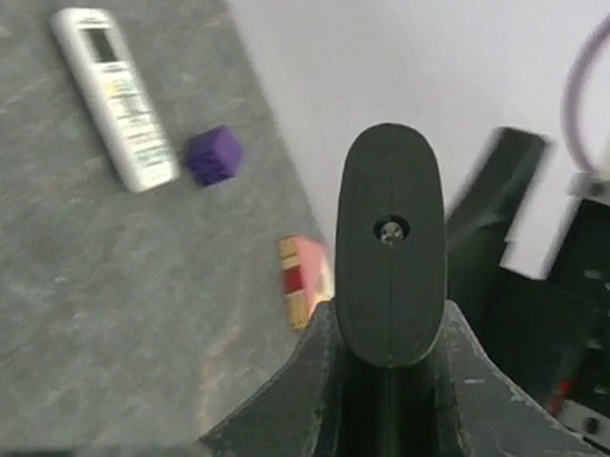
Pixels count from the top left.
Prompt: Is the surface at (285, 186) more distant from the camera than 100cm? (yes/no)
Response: no

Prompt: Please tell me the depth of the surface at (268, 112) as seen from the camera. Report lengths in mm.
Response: 787mm

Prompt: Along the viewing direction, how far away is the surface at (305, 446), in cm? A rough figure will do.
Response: 8cm

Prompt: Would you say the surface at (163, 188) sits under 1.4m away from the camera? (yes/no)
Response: yes

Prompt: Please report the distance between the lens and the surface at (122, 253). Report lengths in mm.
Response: 505mm

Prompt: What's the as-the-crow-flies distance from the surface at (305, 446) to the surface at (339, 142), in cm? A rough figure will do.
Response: 75cm

